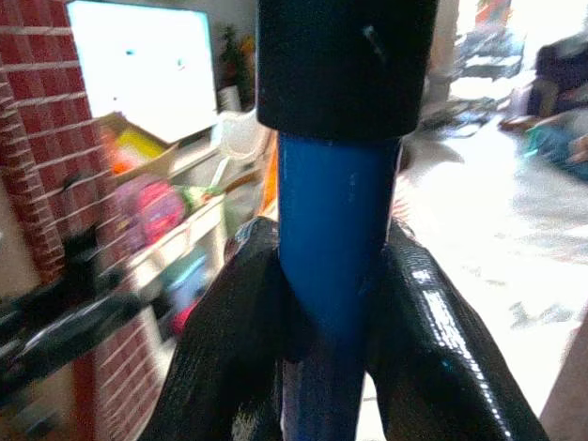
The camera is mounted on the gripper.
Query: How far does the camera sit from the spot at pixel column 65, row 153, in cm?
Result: About 66.4 centimeters.
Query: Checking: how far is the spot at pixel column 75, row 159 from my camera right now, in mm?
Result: I'd estimate 686 millimeters.
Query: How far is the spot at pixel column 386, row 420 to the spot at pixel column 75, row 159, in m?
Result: Straight line: 0.757 meters.
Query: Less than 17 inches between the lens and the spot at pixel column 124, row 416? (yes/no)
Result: No
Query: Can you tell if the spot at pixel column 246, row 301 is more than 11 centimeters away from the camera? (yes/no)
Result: No
